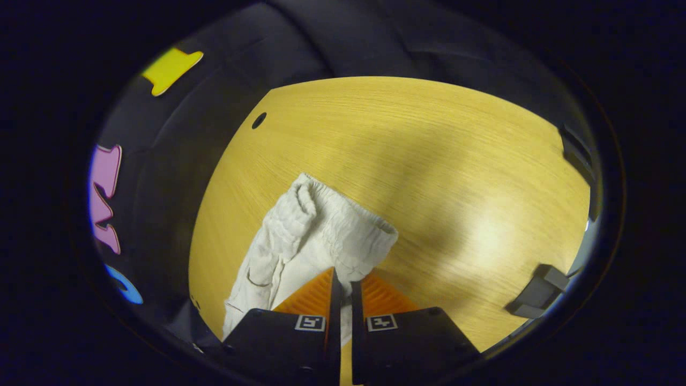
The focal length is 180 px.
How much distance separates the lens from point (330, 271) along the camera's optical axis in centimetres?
12.7

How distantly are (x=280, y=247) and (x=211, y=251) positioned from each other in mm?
304

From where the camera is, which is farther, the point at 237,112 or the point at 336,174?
the point at 237,112

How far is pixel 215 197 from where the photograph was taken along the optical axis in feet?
1.162

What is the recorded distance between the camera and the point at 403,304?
0.078 metres

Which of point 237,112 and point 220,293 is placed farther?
point 237,112

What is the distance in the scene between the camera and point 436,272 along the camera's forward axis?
0.333 ft

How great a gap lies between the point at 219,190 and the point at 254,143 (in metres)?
0.166

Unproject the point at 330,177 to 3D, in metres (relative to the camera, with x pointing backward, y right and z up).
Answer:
(-0.180, -0.014, 0.024)

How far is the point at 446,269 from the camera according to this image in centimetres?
9.9

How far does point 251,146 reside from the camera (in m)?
0.324

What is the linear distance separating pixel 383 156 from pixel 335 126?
92 millimetres

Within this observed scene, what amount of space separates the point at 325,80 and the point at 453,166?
31.5cm

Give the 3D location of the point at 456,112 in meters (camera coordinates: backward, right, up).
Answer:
(-0.126, 0.114, 0.098)

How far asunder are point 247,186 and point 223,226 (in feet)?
0.391

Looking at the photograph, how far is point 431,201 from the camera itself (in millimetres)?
122

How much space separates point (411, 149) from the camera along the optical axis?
143mm

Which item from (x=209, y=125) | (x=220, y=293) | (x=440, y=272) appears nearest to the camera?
(x=440, y=272)

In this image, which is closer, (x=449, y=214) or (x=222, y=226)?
(x=449, y=214)

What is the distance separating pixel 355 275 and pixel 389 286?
1.08 inches

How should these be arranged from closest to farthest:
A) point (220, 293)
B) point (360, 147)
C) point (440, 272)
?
point (440, 272)
point (360, 147)
point (220, 293)

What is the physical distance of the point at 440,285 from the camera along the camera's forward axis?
9.6 cm

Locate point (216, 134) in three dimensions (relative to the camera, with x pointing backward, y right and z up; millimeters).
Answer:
(-389, -393, 221)
